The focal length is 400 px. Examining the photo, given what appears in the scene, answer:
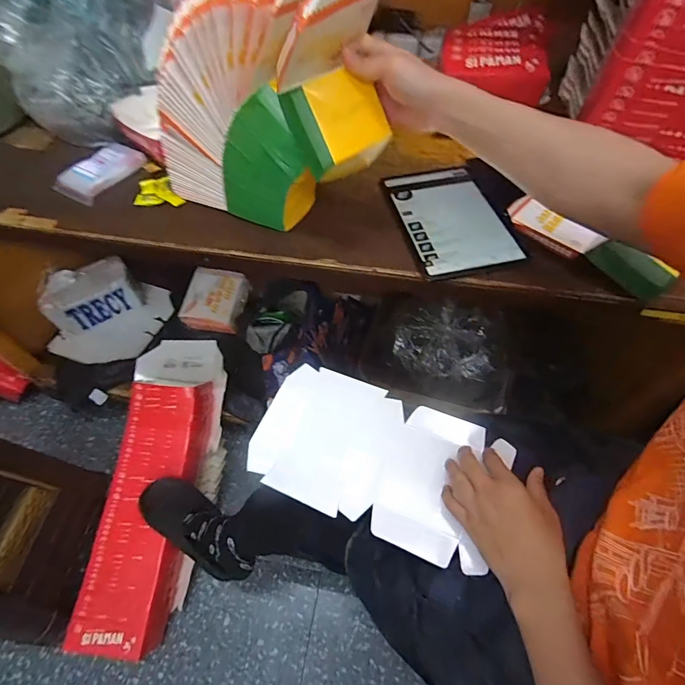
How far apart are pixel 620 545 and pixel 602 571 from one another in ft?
0.101

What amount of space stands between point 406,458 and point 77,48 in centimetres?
96.1

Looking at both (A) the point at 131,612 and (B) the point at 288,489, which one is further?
(A) the point at 131,612

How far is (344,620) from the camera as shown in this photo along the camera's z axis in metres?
1.016

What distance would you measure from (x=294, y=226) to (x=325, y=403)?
0.280 meters

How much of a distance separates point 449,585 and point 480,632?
5.0 centimetres

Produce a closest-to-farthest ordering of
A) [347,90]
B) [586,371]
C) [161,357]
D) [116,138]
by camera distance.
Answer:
[347,90]
[116,138]
[586,371]
[161,357]

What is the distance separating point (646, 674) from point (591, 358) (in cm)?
66.0

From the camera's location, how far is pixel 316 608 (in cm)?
103.3

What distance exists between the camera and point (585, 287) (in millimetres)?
545

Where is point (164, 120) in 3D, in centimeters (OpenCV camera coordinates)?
(-25.4, -31.6, 56.9)

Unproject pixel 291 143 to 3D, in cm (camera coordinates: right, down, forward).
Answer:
(-6.5, -25.3, 50.6)

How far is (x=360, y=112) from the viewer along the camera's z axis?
481mm

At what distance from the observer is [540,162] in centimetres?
43.3

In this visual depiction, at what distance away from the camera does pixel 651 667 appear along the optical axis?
30.9cm

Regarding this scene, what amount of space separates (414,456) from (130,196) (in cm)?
63.8

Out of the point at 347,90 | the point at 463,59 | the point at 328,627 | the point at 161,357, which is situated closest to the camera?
the point at 347,90

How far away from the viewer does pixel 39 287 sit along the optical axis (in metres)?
1.231

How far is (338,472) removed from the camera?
0.525 meters

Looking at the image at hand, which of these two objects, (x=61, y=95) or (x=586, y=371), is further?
(x=586, y=371)

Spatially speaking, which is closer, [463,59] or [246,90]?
[246,90]

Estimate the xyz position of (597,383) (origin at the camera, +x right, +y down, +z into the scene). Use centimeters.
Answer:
(54.3, 8.6, 84.9)

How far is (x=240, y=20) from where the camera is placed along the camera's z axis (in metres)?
0.440
